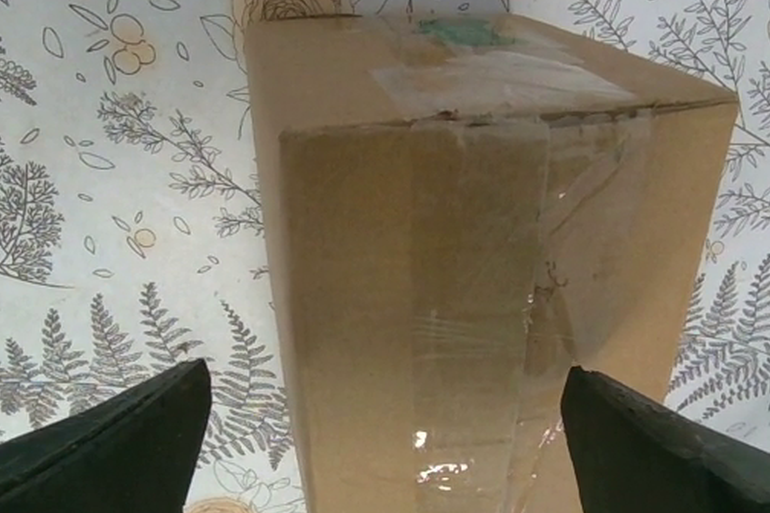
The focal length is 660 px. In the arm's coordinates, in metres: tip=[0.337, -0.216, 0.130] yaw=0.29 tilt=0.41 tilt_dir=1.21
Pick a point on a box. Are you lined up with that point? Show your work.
Box: pixel (489, 156)
Spot straight below the gripper: (381, 384)
Error right in the picture ≈ 0.019 m
Error up in the picture ≈ 0.055 m
Picture right, in the arm's axes = (cos(yaw), sin(yaw)) = (cos(0.29), sin(0.29)) = (0.958, 0.286)
Picture up, in the arm's axes = (-sin(yaw), cos(yaw)) = (-0.286, 0.958)
Move = error right * picture right + error up * picture up = 0.019 * (0.958, 0.286) + 0.055 * (-0.286, 0.958) = (0.002, 0.058) m
Goal = tip + move = (0.337, -0.216) + (0.002, 0.058) = (0.339, -0.158) m
Length of the move = sqrt(0.002^2 + 0.058^2) = 0.058 m
Lined up (within 0.02 m)? 0.058 >= 0.02, so no
